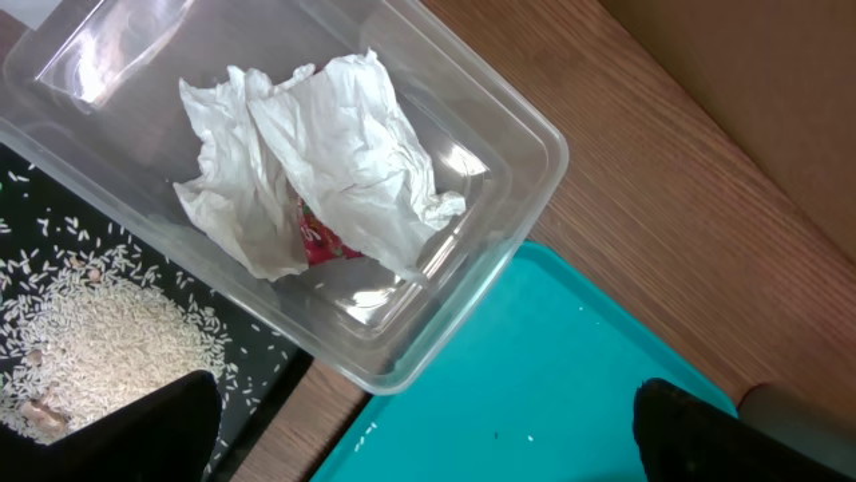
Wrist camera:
To touch the teal tray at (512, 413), the robot must shift its gripper 68 millimeters to the right, 215 millimeters down and 192 millimeters forward.
